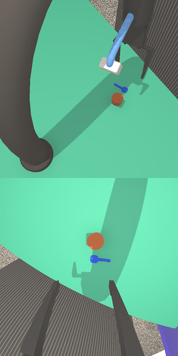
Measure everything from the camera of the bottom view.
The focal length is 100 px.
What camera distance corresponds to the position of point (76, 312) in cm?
61.5

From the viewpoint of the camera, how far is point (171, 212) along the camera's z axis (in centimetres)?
15.5

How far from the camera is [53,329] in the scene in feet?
1.448

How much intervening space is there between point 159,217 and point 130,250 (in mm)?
115

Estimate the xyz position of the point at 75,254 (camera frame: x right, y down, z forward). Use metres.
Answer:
(-0.036, -0.031, 0.246)

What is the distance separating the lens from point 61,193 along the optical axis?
18.3cm

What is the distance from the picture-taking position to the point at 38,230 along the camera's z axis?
232 millimetres

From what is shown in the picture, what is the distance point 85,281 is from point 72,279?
38 mm

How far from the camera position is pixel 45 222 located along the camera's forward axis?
0.723 feet

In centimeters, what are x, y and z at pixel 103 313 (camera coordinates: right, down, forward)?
(11.6, 37.0, 71.0)

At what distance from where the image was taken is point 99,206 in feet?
0.614

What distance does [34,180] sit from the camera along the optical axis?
16.8 cm

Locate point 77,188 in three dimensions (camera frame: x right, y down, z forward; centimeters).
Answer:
(-2.8, -18.1, 17.4)

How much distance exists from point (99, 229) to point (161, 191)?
19.0 cm

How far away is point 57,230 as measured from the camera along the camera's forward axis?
22.5 centimetres

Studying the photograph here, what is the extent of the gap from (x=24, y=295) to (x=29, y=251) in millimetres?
408

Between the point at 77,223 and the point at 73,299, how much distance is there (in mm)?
604

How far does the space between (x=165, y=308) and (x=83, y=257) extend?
0.366 meters
